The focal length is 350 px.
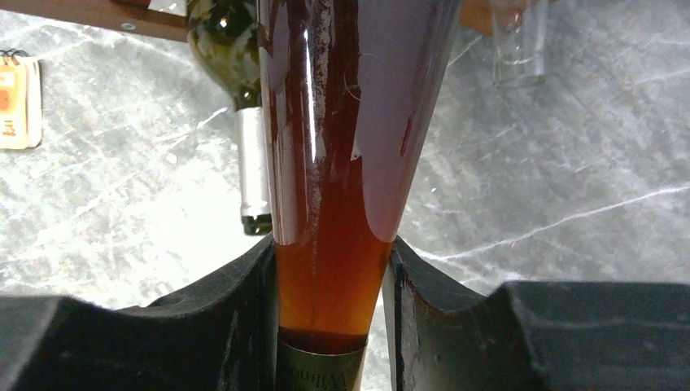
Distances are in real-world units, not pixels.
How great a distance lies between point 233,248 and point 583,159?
0.893 ft

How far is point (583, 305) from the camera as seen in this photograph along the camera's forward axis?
0.033 meters

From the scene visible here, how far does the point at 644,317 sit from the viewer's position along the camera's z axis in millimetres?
32

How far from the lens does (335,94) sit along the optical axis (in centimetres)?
9.0

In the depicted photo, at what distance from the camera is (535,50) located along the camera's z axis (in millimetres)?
201

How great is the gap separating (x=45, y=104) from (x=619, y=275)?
0.487 metres

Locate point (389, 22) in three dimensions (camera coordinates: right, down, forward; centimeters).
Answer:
(1.0, -4.4, 9.0)

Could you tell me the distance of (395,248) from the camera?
119mm

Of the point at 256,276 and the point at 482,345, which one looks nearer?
the point at 482,345

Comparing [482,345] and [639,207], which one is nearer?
[482,345]

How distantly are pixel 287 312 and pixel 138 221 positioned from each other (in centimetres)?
24.8

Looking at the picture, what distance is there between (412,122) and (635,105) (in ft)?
0.768

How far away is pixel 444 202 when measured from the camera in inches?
10.31

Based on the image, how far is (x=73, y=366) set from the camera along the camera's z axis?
40 millimetres

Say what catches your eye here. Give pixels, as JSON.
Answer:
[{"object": "gold neck band", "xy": [321, 371]}]

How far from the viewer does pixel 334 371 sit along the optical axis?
0.112 m

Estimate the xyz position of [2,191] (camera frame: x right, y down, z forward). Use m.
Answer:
(-0.317, -0.002, 0.318)
